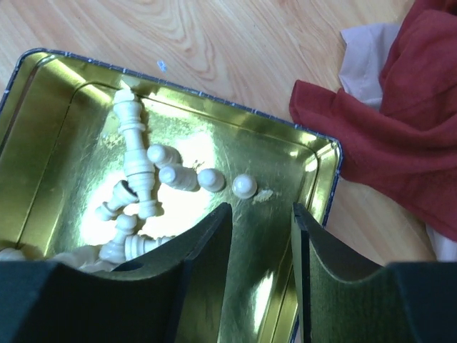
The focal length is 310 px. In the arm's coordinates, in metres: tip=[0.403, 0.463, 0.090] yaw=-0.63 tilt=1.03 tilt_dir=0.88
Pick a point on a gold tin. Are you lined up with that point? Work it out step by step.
Gold tin: at (48, 171)
Spot straight below the gripper: (256, 212)
Gap right in the picture: about -0.130 m
Gap up in the picture: about 0.024 m
Picture right, in the arm's axes = (cos(yaw), sin(yaw)) = (cos(-0.63), sin(-0.63)) = (0.808, -0.589)
Picture up, in the arm's axes = (-sin(yaw), cos(yaw)) = (0.589, 0.808)
Move = gap right * picture right + gap up * picture up = -0.130 * (0.808, -0.589) + 0.024 * (0.589, 0.808) = (-0.091, 0.096) m
Target = tip + move = (0.403, 0.463) + (-0.091, 0.096) = (0.312, 0.559) m
Distance to move = sqrt((-0.091)^2 + 0.096^2) = 0.132 m
Lined up (within 0.02 m)? 0.132 >= 0.02, so no
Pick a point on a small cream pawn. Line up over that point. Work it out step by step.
Small cream pawn: at (243, 184)
Spot straight below the gripper: (256, 212)
Gap right in the picture: about -0.009 m
Gap up in the picture: about 0.017 m
Picture right, in the arm's axes = (cos(yaw), sin(yaw)) = (cos(-0.63), sin(-0.63)) = (0.808, -0.589)
Picture up, in the arm's axes = (-sin(yaw), cos(yaw)) = (0.589, 0.808)
Move = gap right * picture right + gap up * picture up = -0.009 * (0.808, -0.589) + 0.017 * (0.589, 0.808) = (0.003, 0.019) m
Target = tip + move = (0.403, 0.463) + (0.003, 0.019) = (0.406, 0.482) m
Distance to move = sqrt(0.003^2 + 0.019^2) = 0.019 m
Lined up before the move (within 0.02 m)? 0.019 < 0.02, so yes
